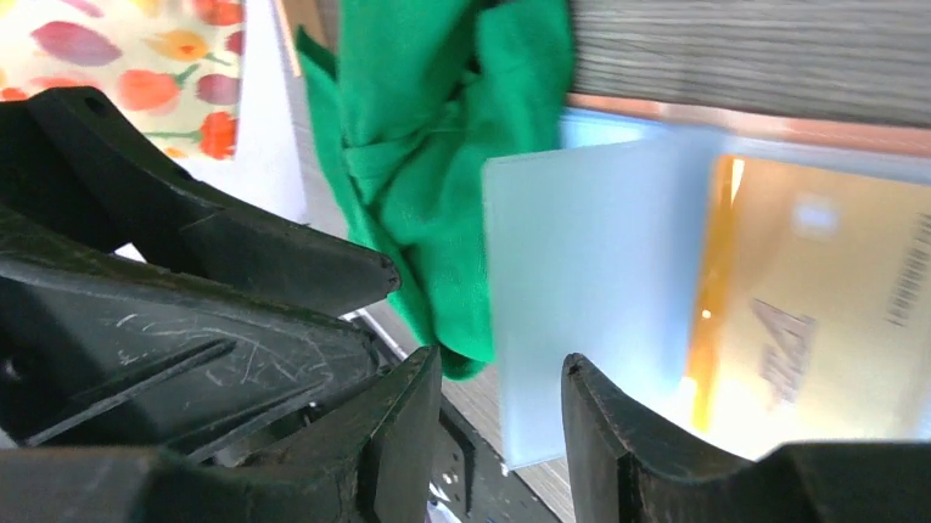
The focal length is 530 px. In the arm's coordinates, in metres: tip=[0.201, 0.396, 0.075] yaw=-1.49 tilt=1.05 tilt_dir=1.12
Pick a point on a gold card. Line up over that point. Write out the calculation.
Gold card: at (852, 305)
Spot straight below the gripper: (504, 360)
Offset right in the image: about 0.061 m
Offset up in the image: about 0.025 m
Image right, in the arm's axes = (cos(yaw), sin(yaw)) = (cos(-1.49), sin(-1.49)) = (0.081, -0.997)
Image up, in the arm's axes = (-sin(yaw), cos(yaw)) = (0.997, 0.081)
Move = offset right * image right + offset up * image up = 0.061 * (0.081, -0.997) + 0.025 * (0.997, 0.081) = (0.030, -0.059) m
New position = tip + move = (0.201, 0.396) + (0.030, -0.059) = (0.231, 0.337) m
Distance to move = sqrt(0.030^2 + (-0.059)^2) = 0.066 m
Lined up before the move (within 0.02 m)? 0.066 >= 0.02, so no
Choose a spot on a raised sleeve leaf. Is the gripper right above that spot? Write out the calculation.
Raised sleeve leaf: at (585, 280)
Spot straight below the gripper: (504, 360)
Offset right in the image: about 0.009 m
Offset up in the image: about 0.022 m
Image right, in the arm's axes = (cos(yaw), sin(yaw)) = (cos(-1.49), sin(-1.49)) = (0.081, -0.997)
Image up, in the arm's axes = (-sin(yaw), cos(yaw)) = (0.997, 0.081)
Move = offset right * image right + offset up * image up = 0.009 * (0.081, -0.997) + 0.022 * (0.997, 0.081) = (0.023, -0.007) m
New position = tip + move = (0.201, 0.396) + (0.023, -0.007) = (0.224, 0.389) m
Distance to move = sqrt(0.023^2 + (-0.007)^2) = 0.024 m
Lined up (within 0.02 m)? 0.024 >= 0.02, so no
